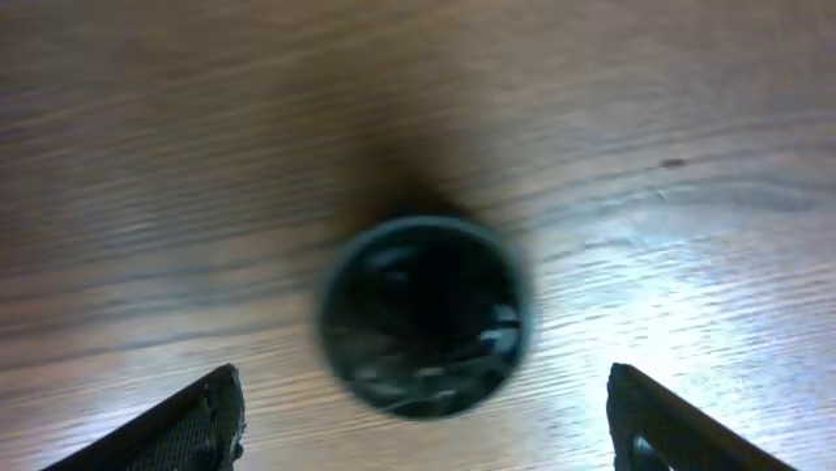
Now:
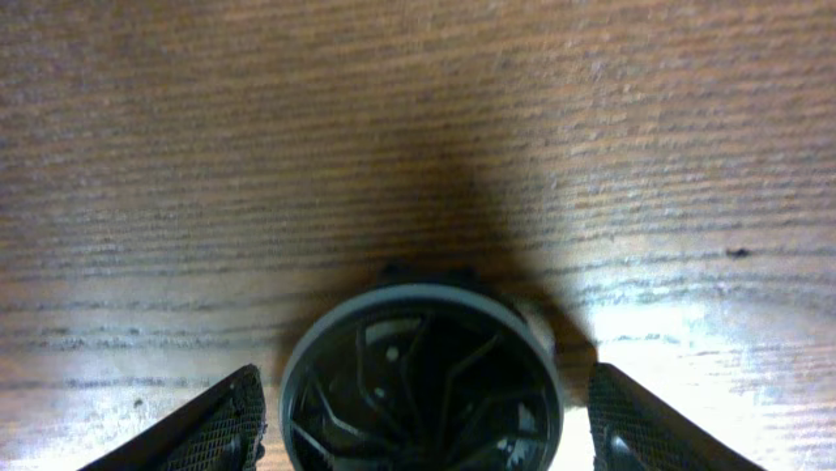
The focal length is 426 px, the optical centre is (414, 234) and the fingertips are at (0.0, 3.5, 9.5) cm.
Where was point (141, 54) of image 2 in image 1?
[149, 53]
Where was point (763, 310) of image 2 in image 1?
[697, 208]
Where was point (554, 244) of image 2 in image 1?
[520, 174]
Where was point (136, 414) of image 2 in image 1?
[189, 363]
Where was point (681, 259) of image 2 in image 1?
[625, 175]
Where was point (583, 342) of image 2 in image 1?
[553, 254]
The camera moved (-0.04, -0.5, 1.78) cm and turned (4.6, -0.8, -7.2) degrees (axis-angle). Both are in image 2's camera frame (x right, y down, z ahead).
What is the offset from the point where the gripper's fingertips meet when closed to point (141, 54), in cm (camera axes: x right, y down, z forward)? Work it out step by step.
Same point in image 1: (149, 53)
Lens distortion: small
With the camera's turn undone = (149, 53) rotated by (-4.6, 0.8, 7.2) degrees = (187, 64)
Shift in x = 187 - 141 = 46 px
Pixels from centre = 187 - 414 = -227 px
Depth = (focal length · move right - pixels from centre · move ahead) / shift = (426 · (-0.04) - (-227) · 1.78) / 46 = (-17.04 - (-404.06)) / 46 = 387.02 / 46 = 8.4 cm
Right of the camera = (x - centre x) · depth / focal length = (141 - 414) · 8.4 / 426 = -5.4 cm
Down from the camera = (y - centre y) · depth / focal length = (54 - 234) · 8.4 / 426 = -3.5 cm
From the fingertips = (right, down, depth) - fingertips = (-5.4, -3.5, 8.4) - (0.0, 3.5, 9.5) = (-5.4, -7.0, -1.1) cm
Between the fingers? no
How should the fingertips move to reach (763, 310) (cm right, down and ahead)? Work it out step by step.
Same point in image 1: (697, 208)
Lens distortion: small
With the camera's turn undone = (697, 208) rotated by (-4.6, 0.8, 7.2) degrees = (705, 278)
Shift in x = 705 - 763 = -58 px
Pixels from centre = 705 - 414 = 291 px
Depth = (focal length · move right - pixels from centre · move ahead) / shift = (426 · (-0.04) - 291 · 1.78) / (-58) = (-17.04 - 517.98) / (-58) = -535.02 / (-58) = 9.2 cm
Right of the camera ≈ 7.7 cm
Down from the camera ≈ 1.7 cm
From the fingertips = (right, down, depth) - fingertips = (7.7, 1.7, 9.2) - (0.0, 3.5, 9.5) = (7.7, -1.8, -0.3) cm
Between the fingers? no
